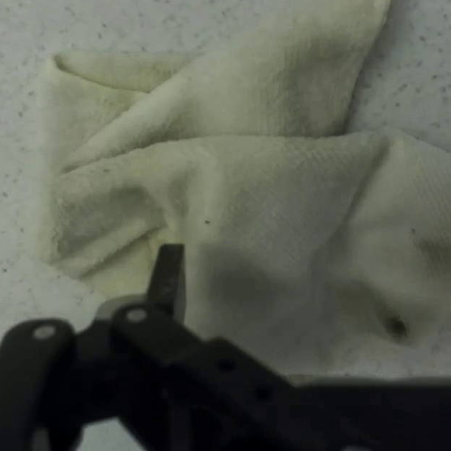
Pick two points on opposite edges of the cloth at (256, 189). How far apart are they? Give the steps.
Physical size ≈ 14.9 cm
Opposite edges: (45, 259), (413, 138)
Size in pixels = √((413 - 45)² + (259 - 138)²) = 387 px
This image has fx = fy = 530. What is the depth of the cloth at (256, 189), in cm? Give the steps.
Depth = focal length · physical size / size in pixels = 530 · 14.9 / 387 = 20.4 cm
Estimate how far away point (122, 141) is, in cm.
19.3
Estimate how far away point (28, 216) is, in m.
0.225
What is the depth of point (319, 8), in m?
0.172
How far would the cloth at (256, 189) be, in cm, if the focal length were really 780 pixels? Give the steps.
Depth = focal length · physical size / size in pixels = 780 · 14.9 / 387 = 30.0 cm
